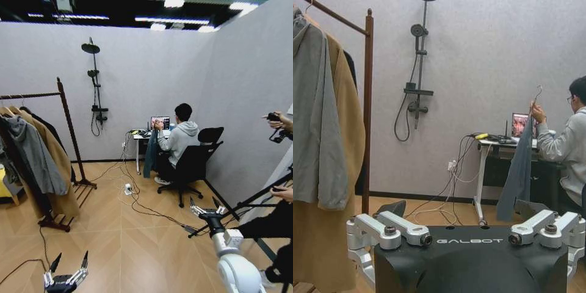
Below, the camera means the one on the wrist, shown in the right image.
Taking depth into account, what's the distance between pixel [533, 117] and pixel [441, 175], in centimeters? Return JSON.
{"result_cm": 116.7}
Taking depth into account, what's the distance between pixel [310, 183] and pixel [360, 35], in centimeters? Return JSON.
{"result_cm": 176.0}
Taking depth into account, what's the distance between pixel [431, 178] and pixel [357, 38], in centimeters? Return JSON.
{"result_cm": 157.4}
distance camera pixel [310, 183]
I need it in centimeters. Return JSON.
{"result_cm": 79.0}
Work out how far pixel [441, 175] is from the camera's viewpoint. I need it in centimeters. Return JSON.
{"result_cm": 230.2}
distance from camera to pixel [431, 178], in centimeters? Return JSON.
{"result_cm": 230.6}
